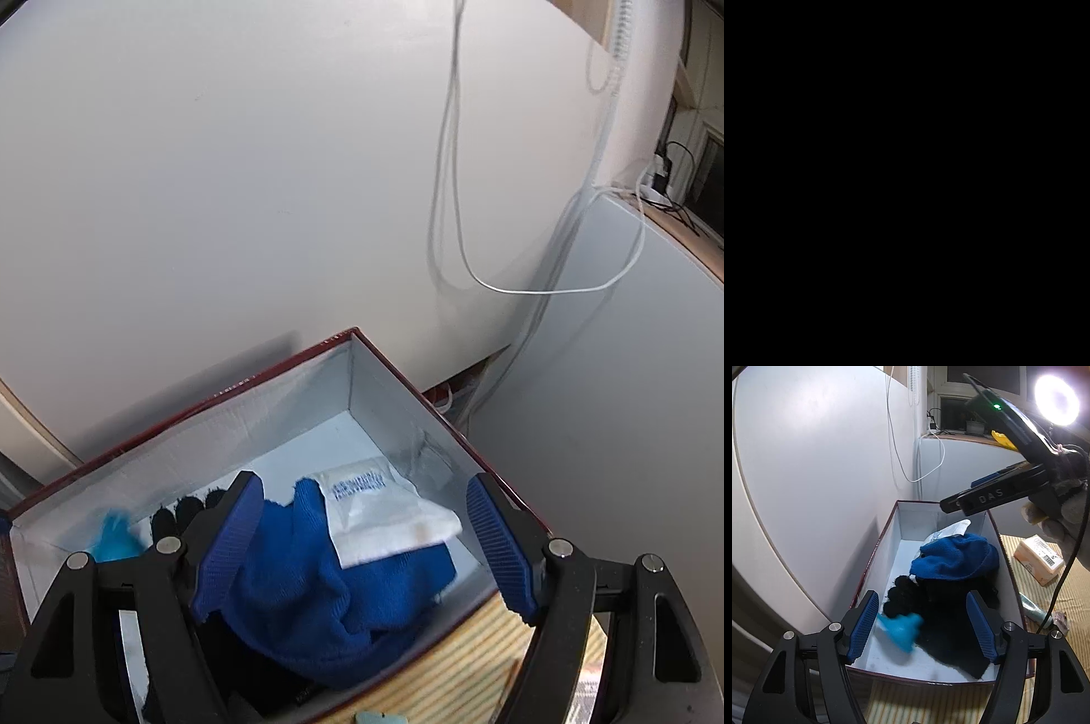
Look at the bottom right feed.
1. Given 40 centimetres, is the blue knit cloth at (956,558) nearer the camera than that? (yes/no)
yes
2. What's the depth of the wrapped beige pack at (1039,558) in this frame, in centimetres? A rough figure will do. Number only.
27
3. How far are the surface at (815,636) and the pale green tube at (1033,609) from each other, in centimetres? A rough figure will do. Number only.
31
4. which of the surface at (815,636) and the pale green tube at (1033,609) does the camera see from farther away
pale green tube at (1033,609)
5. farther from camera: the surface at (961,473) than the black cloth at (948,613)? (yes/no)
yes
